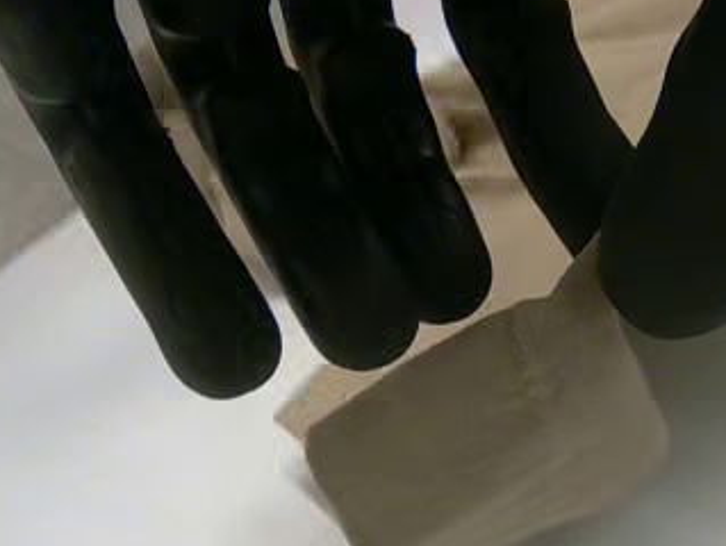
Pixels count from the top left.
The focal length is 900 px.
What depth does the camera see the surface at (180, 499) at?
38.6 cm
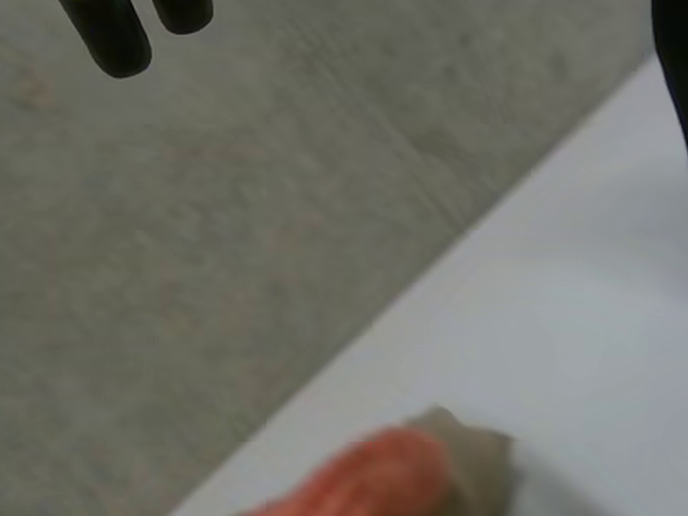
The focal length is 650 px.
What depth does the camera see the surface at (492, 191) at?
74.0 cm
